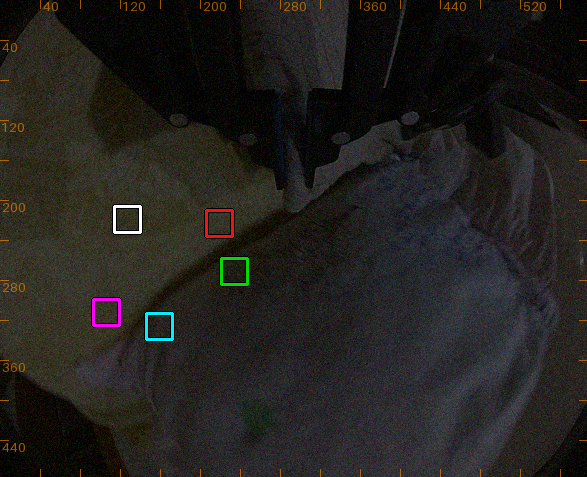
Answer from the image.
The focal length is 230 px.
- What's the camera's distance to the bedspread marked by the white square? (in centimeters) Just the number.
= 12.9
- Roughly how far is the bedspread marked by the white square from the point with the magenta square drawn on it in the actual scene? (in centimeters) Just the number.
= 9.2
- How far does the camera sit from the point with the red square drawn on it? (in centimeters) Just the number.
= 18.6
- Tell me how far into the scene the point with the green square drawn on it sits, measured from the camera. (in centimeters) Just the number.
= 17.3
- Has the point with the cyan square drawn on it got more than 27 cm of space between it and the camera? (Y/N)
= N
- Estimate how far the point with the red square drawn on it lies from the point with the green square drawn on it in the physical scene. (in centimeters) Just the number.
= 4.4
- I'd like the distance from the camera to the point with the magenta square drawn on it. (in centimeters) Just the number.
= 14.0
